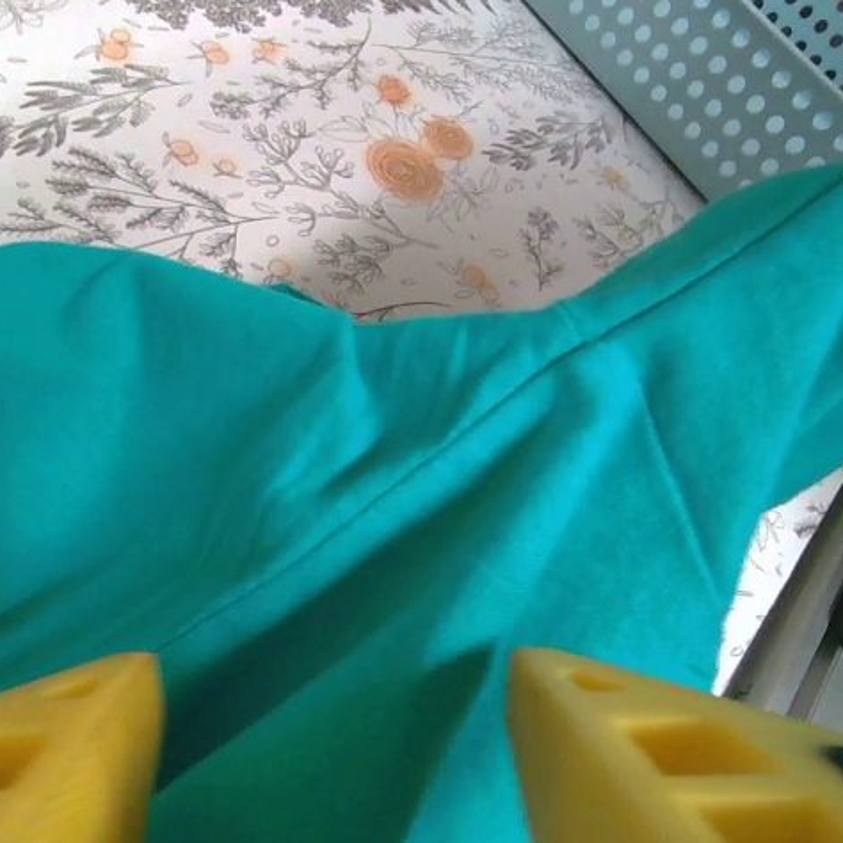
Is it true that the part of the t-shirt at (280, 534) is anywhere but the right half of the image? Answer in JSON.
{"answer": "yes"}

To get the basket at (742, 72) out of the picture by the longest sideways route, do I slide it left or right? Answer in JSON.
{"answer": "left"}

